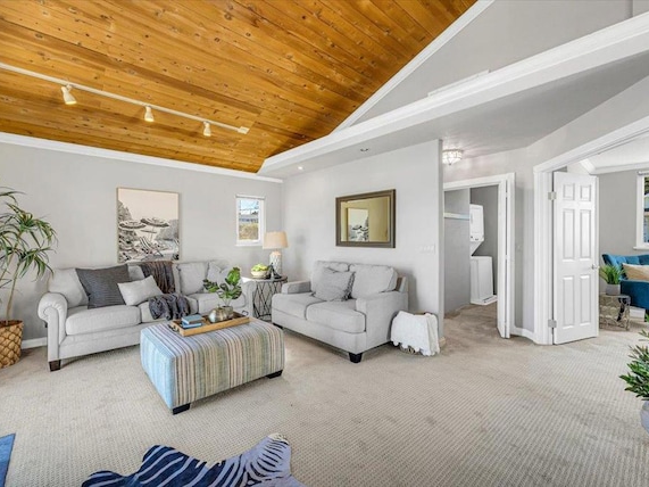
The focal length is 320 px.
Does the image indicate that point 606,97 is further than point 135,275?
No

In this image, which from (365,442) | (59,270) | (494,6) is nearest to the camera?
(365,442)

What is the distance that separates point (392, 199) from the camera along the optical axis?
4.21 meters

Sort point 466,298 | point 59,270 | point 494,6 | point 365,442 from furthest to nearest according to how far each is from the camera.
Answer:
point 466,298 > point 59,270 > point 494,6 > point 365,442

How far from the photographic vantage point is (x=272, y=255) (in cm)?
544

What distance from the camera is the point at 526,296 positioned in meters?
4.16

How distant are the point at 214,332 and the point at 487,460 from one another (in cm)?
216

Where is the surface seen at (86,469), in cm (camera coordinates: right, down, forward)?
(-133, 126, 180)

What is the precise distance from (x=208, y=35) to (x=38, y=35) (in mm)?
1332

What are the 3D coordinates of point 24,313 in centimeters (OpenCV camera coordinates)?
(-351, 82, 376)

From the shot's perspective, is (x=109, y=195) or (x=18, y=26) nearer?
(x=18, y=26)

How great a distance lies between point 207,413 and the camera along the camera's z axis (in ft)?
7.81

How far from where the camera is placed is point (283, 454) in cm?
189

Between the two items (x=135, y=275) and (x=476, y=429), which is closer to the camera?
(x=476, y=429)

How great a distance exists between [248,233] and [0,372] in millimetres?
3502

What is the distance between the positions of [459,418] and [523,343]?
2.19 meters

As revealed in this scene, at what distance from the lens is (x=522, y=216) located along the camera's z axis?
4240mm

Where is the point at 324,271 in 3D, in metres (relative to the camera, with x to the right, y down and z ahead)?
(0.00, 0.38, 4.42)

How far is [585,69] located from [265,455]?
3.25 meters

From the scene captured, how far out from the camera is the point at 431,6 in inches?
121

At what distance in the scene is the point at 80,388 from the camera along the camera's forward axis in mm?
2742

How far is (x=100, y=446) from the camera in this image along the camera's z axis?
6.54 ft

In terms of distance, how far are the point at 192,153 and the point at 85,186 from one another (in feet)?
4.67
